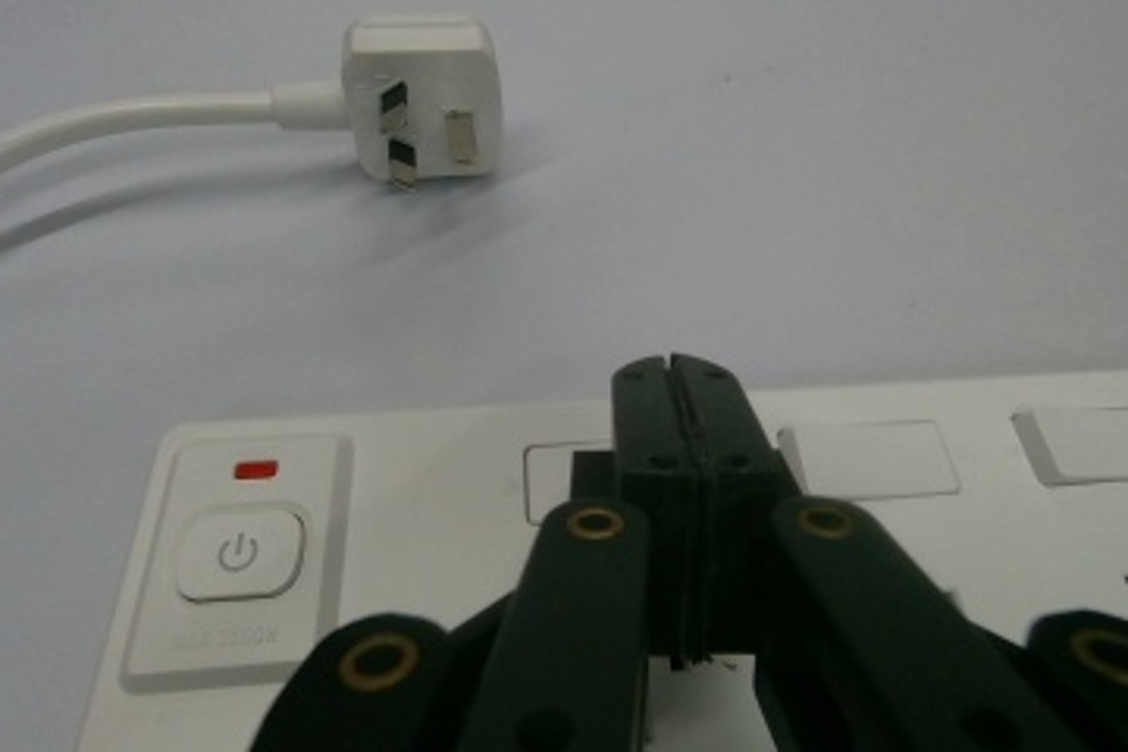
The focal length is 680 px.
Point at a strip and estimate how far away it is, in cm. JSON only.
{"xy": [903, 462], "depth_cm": 11.8}
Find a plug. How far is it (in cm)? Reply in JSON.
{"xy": [418, 76], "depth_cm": 15.7}
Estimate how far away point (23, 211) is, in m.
0.172
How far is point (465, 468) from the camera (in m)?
0.115
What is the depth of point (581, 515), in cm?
7.2
